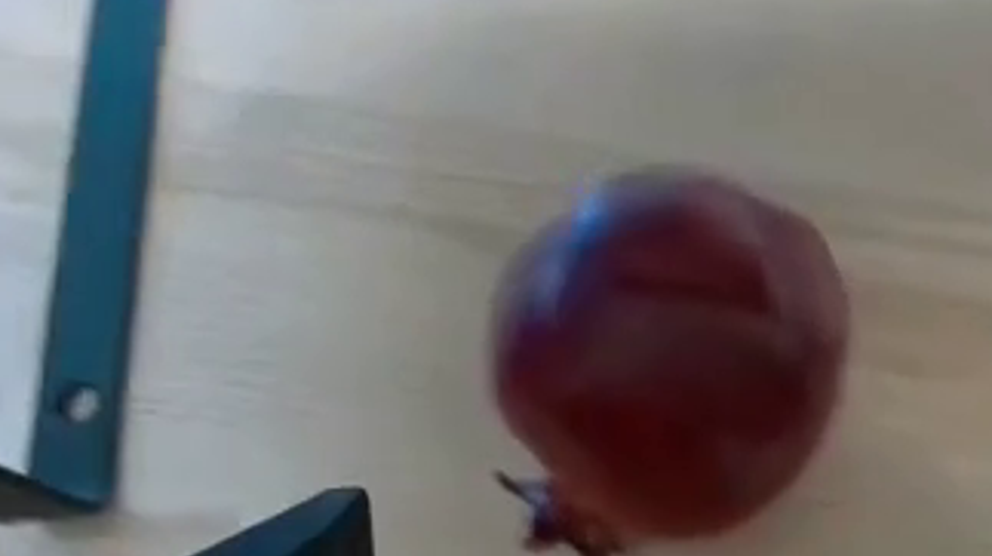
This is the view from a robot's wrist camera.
**How wide do my fingers need to spread to hold the dark red fruit?
A: 8.6 cm B: 2.3 cm C: 4.5 cm**
C

**Estimate how far from the lens the dark red fruit is.
A: 11.8 cm B: 33.8 cm C: 16.7 cm D: 23.8 cm**
A

